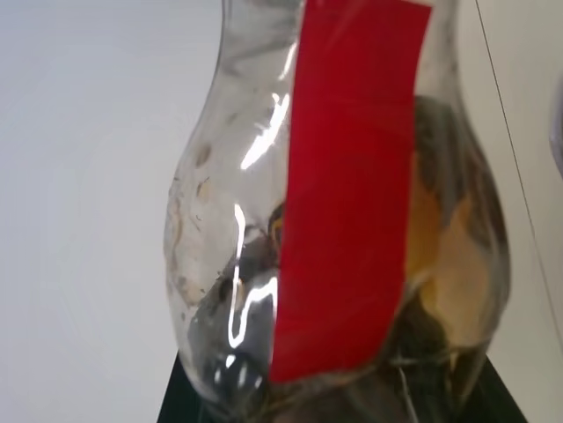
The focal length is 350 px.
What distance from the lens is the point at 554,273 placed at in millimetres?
238

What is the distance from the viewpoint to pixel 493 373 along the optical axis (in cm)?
6.8

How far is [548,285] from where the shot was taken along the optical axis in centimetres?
24.2

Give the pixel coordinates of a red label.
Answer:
(347, 185)
